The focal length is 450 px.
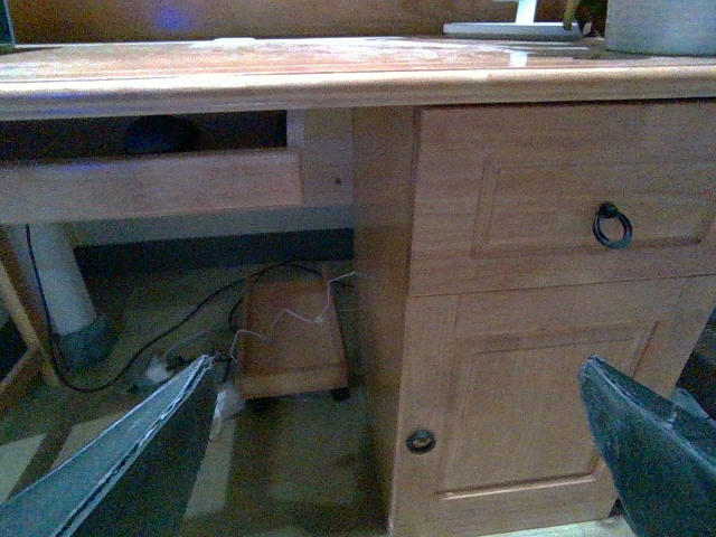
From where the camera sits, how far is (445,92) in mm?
361

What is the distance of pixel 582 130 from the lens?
397 mm

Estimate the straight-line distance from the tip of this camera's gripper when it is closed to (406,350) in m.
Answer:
0.440

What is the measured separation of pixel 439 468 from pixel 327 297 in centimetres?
81.8

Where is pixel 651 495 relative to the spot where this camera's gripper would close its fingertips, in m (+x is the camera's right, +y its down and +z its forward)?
(0.045, 0.018, -0.020)

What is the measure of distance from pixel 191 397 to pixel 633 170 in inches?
18.51

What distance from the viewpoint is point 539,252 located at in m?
0.469

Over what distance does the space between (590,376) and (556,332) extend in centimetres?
48.6

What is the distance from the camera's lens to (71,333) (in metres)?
1.300

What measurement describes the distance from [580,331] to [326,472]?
63.9cm

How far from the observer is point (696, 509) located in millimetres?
71

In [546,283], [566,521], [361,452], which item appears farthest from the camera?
[361,452]

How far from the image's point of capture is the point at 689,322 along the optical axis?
0.564 metres

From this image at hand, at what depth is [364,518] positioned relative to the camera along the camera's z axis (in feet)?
2.816

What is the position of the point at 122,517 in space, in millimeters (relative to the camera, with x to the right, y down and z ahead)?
(-36, 37, 68)

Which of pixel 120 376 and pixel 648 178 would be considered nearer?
pixel 648 178

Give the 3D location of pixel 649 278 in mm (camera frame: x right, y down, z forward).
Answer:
(337, 5, 511)

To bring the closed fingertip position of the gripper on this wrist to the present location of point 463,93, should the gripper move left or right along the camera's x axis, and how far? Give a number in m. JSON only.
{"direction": "right", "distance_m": 0.078}

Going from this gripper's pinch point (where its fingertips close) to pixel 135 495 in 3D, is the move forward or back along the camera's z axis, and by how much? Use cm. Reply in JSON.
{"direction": "back", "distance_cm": 3.0}

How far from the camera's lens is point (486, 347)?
21.41 inches

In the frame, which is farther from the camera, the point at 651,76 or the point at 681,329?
the point at 681,329

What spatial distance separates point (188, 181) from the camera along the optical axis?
0.372m

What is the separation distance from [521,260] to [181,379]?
1.439 feet

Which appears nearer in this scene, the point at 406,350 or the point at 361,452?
the point at 406,350

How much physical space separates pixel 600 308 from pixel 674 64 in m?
0.266

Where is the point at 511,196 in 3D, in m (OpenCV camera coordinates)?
(0.147, -0.074, 0.427)

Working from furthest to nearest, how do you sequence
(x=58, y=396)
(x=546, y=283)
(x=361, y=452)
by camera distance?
1. (x=58, y=396)
2. (x=361, y=452)
3. (x=546, y=283)
